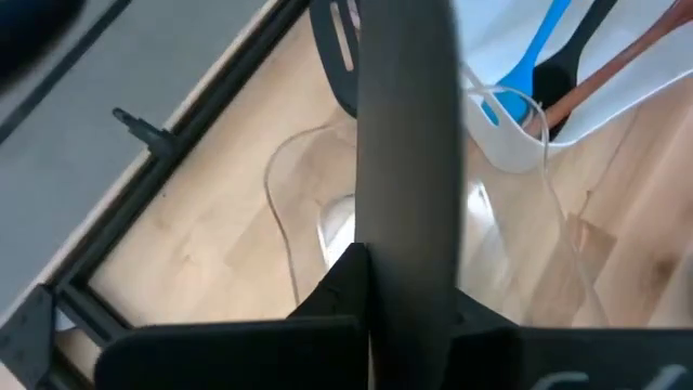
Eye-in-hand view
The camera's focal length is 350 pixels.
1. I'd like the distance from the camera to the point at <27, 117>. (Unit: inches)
About 58.4 inches
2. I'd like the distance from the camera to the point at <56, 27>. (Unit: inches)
About 62.6 inches
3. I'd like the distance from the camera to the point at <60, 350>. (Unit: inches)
About 11.5 inches
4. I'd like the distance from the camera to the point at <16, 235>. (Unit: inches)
About 53.2 inches
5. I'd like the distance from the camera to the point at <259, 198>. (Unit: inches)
About 12.7 inches
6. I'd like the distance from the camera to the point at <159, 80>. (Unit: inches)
About 57.0 inches
